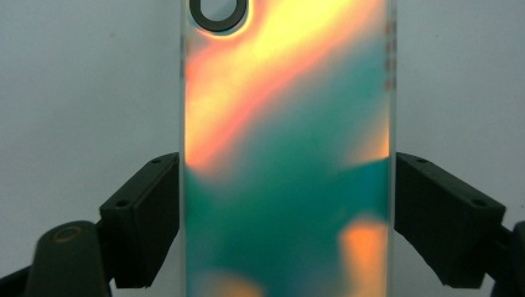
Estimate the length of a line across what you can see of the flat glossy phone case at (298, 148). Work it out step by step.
Real span ≈ 6.2 cm
Endpoints: (183, 148), (390, 148)
Span in pixels = 390 - 183 = 207 px
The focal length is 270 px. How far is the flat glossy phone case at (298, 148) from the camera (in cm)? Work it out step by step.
Depth = focal length · real span / span in pixels = 270 · 6.2 / 207 = 8.1 cm
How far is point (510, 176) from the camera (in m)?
0.121
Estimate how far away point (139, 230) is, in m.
0.064
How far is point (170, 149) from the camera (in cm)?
12.1
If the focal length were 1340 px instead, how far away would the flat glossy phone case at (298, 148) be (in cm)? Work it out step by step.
Depth = focal length · real span / span in pixels = 1340 · 6.2 / 207 = 40.1 cm
